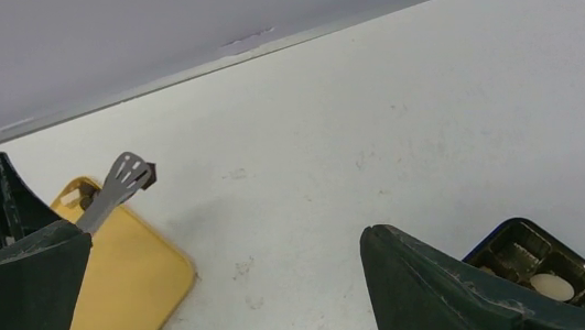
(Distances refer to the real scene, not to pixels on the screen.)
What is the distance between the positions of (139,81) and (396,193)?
19.56 inches

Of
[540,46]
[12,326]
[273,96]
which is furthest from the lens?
[273,96]

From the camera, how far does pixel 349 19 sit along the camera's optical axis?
779 mm

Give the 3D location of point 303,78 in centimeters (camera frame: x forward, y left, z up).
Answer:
(74.8, -1.5, 13.3)

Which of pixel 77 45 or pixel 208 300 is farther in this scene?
pixel 77 45

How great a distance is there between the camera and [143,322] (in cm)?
62.7

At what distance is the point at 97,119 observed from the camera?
2.734 feet

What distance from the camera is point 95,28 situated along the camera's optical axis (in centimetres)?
73.0

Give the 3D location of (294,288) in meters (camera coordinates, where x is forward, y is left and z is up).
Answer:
(0.599, -0.001, -0.154)

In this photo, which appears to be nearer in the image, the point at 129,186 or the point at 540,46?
the point at 129,186

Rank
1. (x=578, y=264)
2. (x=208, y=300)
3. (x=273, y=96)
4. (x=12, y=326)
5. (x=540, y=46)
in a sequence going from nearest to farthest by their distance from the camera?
(x=12, y=326) < (x=578, y=264) < (x=208, y=300) < (x=540, y=46) < (x=273, y=96)

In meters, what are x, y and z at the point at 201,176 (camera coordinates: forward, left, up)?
(0.714, 0.139, -0.017)

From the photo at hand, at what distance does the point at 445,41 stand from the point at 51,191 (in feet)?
2.21

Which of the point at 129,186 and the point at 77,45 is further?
the point at 77,45

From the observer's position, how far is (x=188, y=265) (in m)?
0.65

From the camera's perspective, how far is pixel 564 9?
0.68 metres

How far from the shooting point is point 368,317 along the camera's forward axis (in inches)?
22.16

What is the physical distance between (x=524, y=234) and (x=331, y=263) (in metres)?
0.21

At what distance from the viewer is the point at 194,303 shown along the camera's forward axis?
24.59 inches

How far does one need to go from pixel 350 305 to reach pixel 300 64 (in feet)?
1.24

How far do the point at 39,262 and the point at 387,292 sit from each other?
0.09 meters

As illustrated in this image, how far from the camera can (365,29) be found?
759mm

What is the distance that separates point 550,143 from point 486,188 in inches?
3.60
